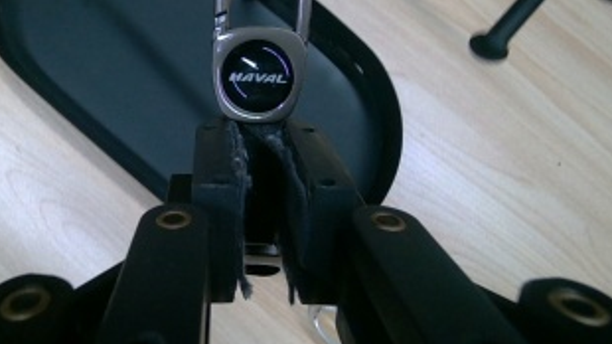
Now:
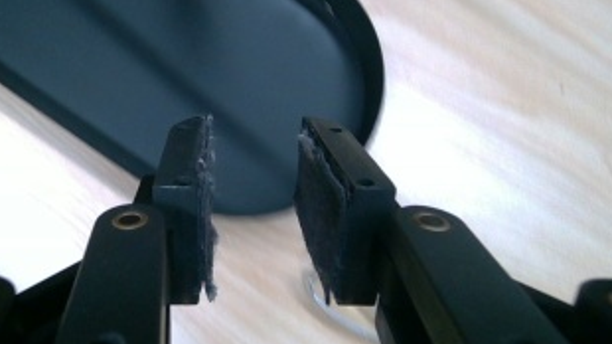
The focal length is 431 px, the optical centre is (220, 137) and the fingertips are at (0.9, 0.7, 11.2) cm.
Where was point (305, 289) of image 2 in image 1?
[310, 318]
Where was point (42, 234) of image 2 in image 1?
[85, 246]
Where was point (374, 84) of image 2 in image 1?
[392, 142]
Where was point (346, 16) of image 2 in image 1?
[372, 77]
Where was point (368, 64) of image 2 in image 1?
[387, 122]
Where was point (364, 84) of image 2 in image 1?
[382, 140]
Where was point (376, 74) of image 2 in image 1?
[394, 133]
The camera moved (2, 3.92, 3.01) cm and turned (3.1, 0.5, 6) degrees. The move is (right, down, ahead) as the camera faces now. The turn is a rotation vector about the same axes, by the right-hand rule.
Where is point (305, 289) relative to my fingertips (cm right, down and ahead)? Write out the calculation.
In image 1: (310, 318)
Lens distortion: small
Without the rotation = (310, 318) rotated by (-3.1, -0.5, -6) degrees = (328, 335)
Shift in y = 335 - 289 = 46 px
Pixels from centre = 335 - 137 = 198 px
Depth = (focal length * move down - pixels from centre * move ahead) / shift = (431 * 3.92 - 198 * 3.01) / 46 = (1689.52 - 595.98) / 46 = 1093.54 / 46 = 23.8 cm
Right of the camera = (x - centre x) * depth / focal length = (305 - 220) * 23.8 / 431 = 4.7 cm
Down from the camera = (y - centre y) * depth / focal length = (289 - 137) * 23.8 / 431 = 8.4 cm
Offset = (right, down, depth) - fingertips = (4.7, 8.4, 23.8) - (0.9, 0.7, 11.2) = (3.8, 7.7, 12.6) cm
Between the fingers? no
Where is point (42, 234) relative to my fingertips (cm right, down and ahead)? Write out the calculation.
In image 1: (85, 246)
Lens distortion: small
Without the rotation = (85, 246) rotated by (-3.1, -0.5, -6) degrees = (92, 286)
Shift in y = 286 - 234 = 52 px
Pixels from centre = 286 - 137 = 149 px
Depth = (focal length * move down - pixels from centre * move ahead) / shift = (431 * 3.92 - 149 * 3.01) / 52 = (1689.52 - 448.49) / 52 = 1241.03 / 52 = 23.9 cm
Right of the camera = (x - centre x) * depth / focal length = (42 - 220) * 23.9 / 431 = -9.9 cm
Down from the camera = (y - centre y) * depth / focal length = (234 - 137) * 23.9 / 431 = 5.4 cm
Offset = (right, down, depth) - fingertips = (-9.9, 5.4, 23.9) - (0.9, 0.7, 11.2) = (-10.8, 4.7, 12.7) cm
Between the fingers? no
